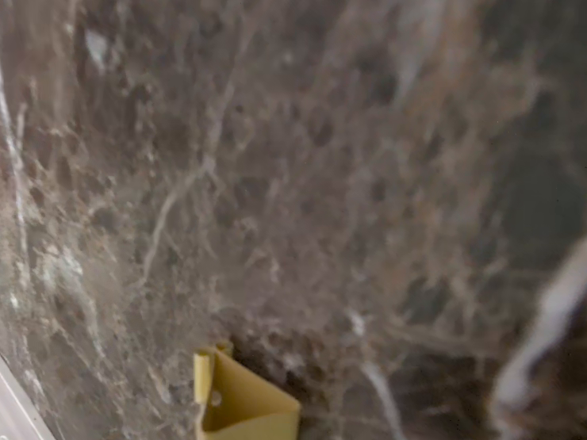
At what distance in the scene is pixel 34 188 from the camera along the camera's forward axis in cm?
16.4

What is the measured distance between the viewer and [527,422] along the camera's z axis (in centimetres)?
7.9

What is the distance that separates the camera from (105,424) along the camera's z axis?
184 millimetres

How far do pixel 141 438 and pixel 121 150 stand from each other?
0.093 metres

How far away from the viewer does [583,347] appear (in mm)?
73

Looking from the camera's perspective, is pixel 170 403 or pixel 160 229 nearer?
pixel 160 229

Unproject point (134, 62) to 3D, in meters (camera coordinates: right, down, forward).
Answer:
(-0.033, -0.030, 0.113)

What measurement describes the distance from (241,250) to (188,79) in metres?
0.032

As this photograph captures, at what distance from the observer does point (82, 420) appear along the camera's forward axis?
20.2cm

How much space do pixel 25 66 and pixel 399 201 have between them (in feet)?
0.376

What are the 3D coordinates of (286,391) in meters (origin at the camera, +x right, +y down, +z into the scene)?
(-0.002, 0.033, 0.110)

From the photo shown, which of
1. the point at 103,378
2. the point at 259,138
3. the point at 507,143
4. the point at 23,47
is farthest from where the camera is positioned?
the point at 103,378

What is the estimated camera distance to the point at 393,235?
0.085m

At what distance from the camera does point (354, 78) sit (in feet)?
0.271

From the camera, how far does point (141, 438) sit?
0.165 meters

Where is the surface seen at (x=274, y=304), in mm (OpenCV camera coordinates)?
(-4, 15, 105)

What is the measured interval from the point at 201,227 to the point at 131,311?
0.047 m

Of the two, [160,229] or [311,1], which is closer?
[311,1]

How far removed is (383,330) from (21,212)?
142 millimetres

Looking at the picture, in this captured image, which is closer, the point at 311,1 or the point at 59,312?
the point at 311,1

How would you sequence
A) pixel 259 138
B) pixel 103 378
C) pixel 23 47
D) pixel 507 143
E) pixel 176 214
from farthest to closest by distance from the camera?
pixel 103 378 → pixel 23 47 → pixel 176 214 → pixel 259 138 → pixel 507 143

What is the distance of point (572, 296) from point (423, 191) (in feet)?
0.069

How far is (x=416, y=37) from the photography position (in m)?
0.076
